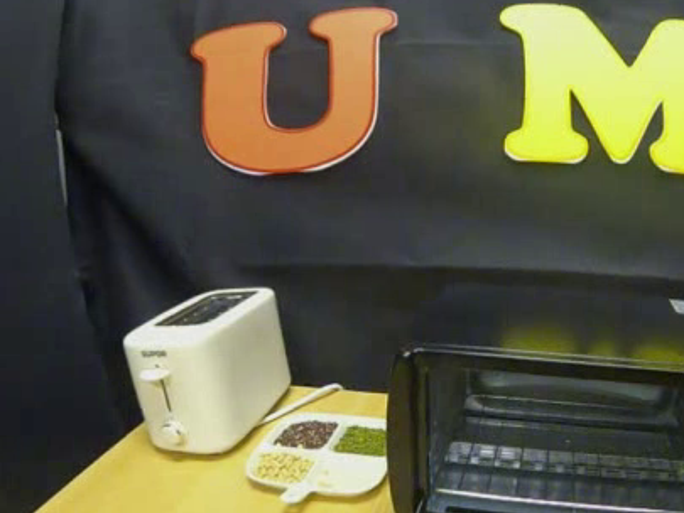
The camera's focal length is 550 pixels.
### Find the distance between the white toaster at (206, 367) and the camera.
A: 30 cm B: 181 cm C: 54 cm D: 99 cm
C: 54 cm

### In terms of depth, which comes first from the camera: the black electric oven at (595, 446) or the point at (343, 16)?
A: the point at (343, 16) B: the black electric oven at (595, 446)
B: the black electric oven at (595, 446)

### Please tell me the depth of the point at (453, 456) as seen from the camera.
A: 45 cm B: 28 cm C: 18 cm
A: 45 cm

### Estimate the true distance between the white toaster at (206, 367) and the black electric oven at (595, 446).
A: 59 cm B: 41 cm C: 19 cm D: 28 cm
B: 41 cm

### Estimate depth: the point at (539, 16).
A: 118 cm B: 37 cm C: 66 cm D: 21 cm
C: 66 cm

